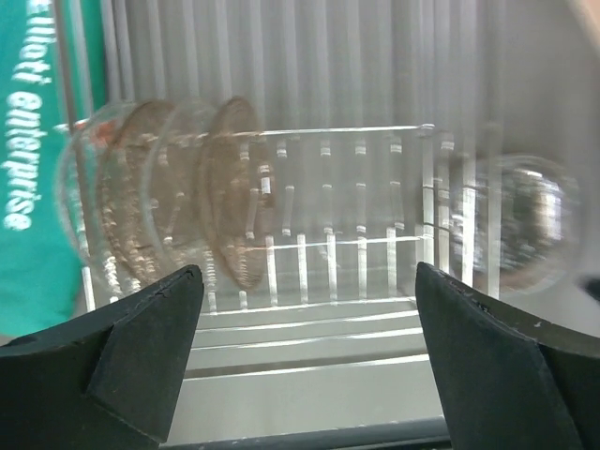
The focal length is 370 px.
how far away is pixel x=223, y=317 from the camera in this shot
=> The range from the camera to pixel x=223, y=317 is 38.5 centimeters.
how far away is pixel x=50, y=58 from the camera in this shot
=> The range from the camera to pixel x=50, y=58 is 29.6 centimeters.
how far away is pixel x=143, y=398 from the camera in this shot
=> The range from the camera to pixel x=143, y=398 is 9.8 centimeters.
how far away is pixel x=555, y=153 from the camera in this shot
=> The range from the camera to pixel x=555, y=153 is 39.7 centimeters.
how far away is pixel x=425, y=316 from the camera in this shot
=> The range from the camera to pixel x=425, y=316 is 13.6 centimeters.
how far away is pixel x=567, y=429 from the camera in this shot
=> The range from the camera to pixel x=567, y=429 is 6.4 centimeters.
